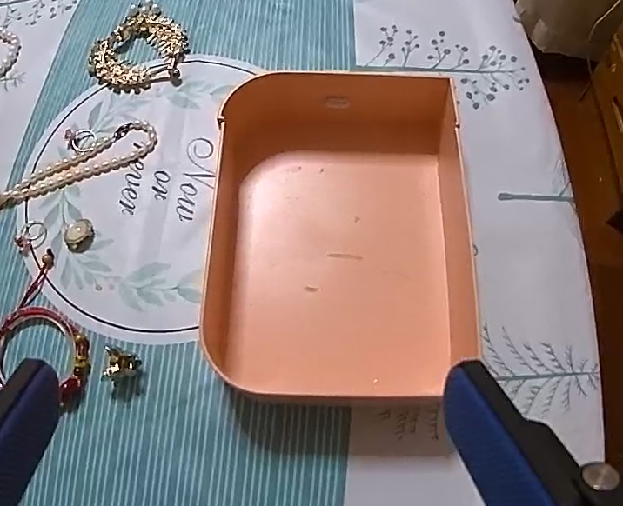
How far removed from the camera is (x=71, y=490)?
244 millimetres

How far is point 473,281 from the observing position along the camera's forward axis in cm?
24.7

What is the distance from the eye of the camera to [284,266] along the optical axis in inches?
11.59

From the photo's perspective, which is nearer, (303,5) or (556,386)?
(556,386)

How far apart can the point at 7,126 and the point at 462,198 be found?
0.313 metres

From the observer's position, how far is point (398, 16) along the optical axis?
1.232 feet

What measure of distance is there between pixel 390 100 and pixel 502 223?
10.0cm

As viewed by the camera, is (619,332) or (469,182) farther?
(619,332)

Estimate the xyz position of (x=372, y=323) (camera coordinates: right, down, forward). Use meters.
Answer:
(0.033, 0.038, 0.283)

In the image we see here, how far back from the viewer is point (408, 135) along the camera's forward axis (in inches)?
12.65

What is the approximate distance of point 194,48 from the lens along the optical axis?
36.2cm

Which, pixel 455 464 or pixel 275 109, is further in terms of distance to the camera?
pixel 275 109

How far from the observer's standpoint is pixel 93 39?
367 millimetres

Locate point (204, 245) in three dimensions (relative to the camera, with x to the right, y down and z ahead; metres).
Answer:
(-0.061, -0.004, 0.301)

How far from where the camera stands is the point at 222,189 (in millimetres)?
275

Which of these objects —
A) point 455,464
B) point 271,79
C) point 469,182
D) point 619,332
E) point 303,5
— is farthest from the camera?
point 619,332

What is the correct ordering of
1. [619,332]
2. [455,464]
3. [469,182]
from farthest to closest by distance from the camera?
1. [619,332]
2. [469,182]
3. [455,464]

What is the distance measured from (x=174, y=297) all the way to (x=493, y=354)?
179 millimetres

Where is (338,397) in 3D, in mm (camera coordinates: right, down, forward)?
(13, 65, 232)

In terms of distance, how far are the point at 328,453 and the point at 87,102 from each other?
0.922 feet

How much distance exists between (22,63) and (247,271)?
0.853ft

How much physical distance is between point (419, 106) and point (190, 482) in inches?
9.67

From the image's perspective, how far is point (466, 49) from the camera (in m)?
0.364
